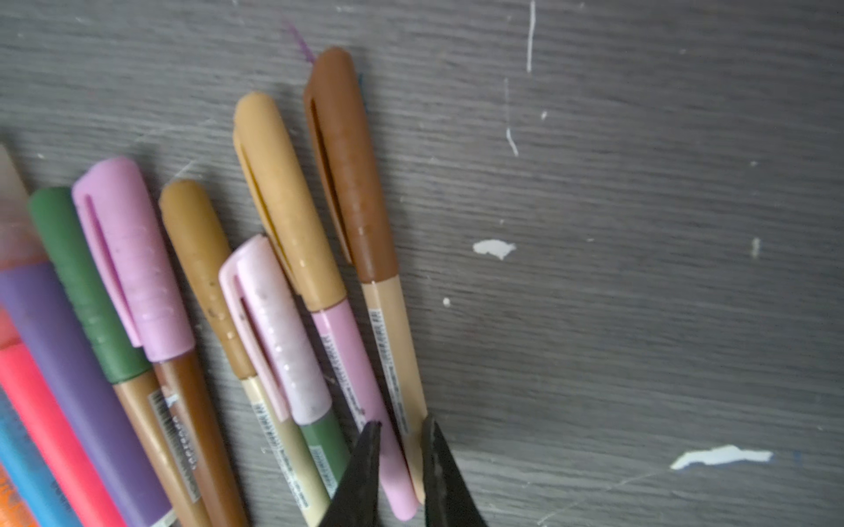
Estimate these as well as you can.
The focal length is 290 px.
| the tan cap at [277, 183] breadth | 1.7 centimeters |
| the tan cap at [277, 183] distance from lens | 8.3 centimeters |
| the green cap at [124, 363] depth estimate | 9.6 centimeters |
